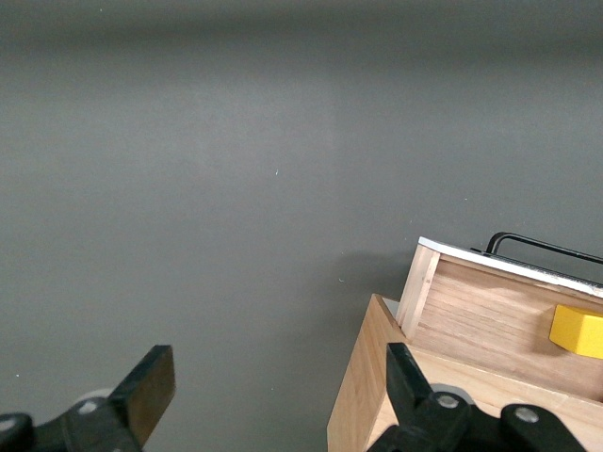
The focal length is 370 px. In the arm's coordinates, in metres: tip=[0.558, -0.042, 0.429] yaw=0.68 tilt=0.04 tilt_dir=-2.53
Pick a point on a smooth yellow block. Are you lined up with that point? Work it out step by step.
Smooth yellow block: at (577, 330)
Where the gripper would land: (308, 245)
Gap right in the picture: about 0.328 m
Gap up in the picture: about -0.089 m
Picture right, in the arm's axes = (cos(yaw), sin(yaw)) = (cos(0.68), sin(0.68)) = (0.778, 0.629)
Picture up, in the arm's axes = (-sin(yaw), cos(yaw)) = (-0.629, 0.778)
Move = gap right * picture right + gap up * picture up = 0.328 * (0.778, 0.629) + (-0.089) * (-0.629, 0.778) = (0.311, 0.137) m
Target = tip + move = (0.558, -0.042) + (0.311, 0.137) = (0.869, 0.095) m
Distance to move = sqrt(0.311^2 + 0.137^2) = 0.340 m
Lined up (within 0.02 m)? 0.340 >= 0.02, so no
